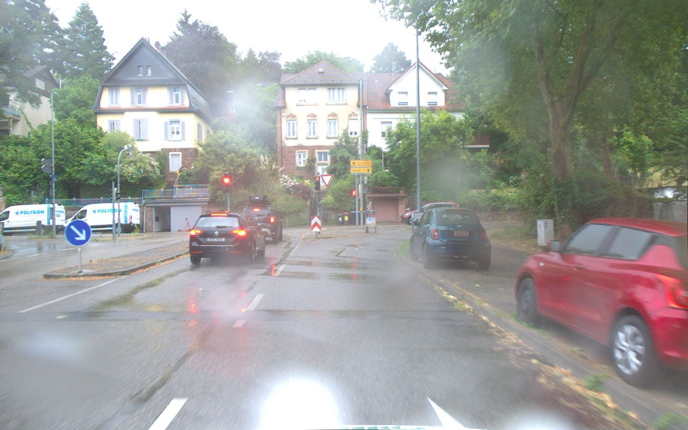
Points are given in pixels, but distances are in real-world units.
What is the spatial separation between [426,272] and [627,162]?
47.7 metres

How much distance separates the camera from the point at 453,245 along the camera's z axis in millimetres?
14246

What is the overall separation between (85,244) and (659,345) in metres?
12.3

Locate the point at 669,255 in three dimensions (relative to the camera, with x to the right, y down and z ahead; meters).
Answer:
(2.79, 0.36, 5.04)

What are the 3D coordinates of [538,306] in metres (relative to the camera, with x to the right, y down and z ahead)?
(2.39, 1.15, 7.31)

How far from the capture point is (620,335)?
17.9 feet

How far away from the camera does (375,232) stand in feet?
107

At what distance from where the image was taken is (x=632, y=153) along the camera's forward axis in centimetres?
5324

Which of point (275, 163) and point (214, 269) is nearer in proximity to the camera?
point (214, 269)

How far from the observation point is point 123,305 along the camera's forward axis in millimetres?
13698

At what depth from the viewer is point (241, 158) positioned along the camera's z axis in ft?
168

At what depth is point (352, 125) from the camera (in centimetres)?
5964

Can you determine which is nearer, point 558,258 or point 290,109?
point 558,258

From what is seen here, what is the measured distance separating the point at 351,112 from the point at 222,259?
149 feet

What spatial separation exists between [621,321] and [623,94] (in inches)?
840

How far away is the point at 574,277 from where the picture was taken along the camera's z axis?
6.49 m

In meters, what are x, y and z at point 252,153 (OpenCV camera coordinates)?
(-8.79, -5.04, 52.43)

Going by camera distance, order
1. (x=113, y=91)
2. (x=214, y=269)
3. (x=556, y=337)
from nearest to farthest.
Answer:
(x=556, y=337) < (x=214, y=269) < (x=113, y=91)

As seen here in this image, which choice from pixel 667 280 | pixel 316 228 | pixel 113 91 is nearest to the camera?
pixel 667 280

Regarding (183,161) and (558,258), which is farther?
(183,161)

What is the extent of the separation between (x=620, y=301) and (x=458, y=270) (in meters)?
8.60

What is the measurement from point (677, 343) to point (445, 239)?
31.5 ft

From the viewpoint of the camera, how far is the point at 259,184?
176ft
